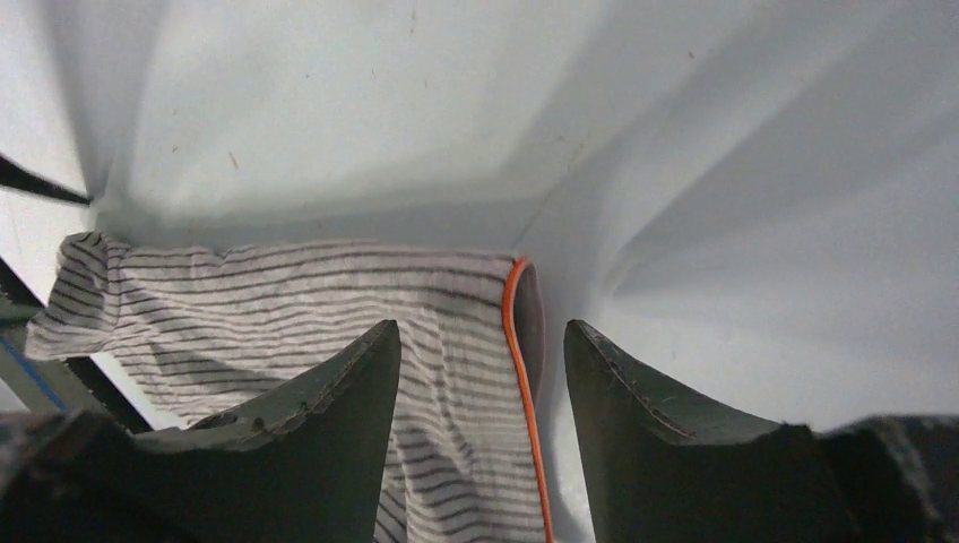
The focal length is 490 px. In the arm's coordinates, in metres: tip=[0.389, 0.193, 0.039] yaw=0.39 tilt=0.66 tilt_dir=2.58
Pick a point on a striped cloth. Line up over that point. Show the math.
Striped cloth: at (214, 321)
Where the gripper would land: (490, 321)
Offset right in the image ~ -0.145 m
Offset up in the image ~ -0.034 m
Image right, in the arm's axes = (cos(yaw), sin(yaw)) = (cos(0.39), sin(0.39)) = (0.925, 0.380)
Image up, in the arm's axes = (-sin(yaw), cos(yaw)) = (-0.380, 0.925)
Move = offset right * image right + offset up * image up = -0.145 * (0.925, 0.380) + (-0.034) * (-0.380, 0.925) = (-0.121, -0.087) m
Target = tip + move = (0.389, 0.193) + (-0.121, -0.087) = (0.268, 0.106) m
Length of the move = sqrt((-0.121)**2 + (-0.087)**2) = 0.149 m
Lined up before the move (within 0.02 m)? 0.149 >= 0.02, so no
